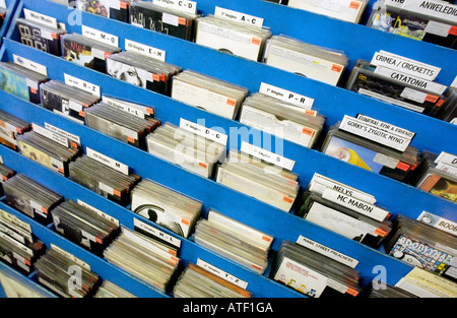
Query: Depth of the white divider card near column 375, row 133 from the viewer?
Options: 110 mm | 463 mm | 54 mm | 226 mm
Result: 463 mm
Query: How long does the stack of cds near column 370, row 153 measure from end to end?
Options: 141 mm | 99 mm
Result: 141 mm
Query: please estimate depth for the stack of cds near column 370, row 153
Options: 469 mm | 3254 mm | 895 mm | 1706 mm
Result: 469 mm
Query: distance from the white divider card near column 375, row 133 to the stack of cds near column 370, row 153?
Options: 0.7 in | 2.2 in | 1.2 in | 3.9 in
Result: 1.2 in
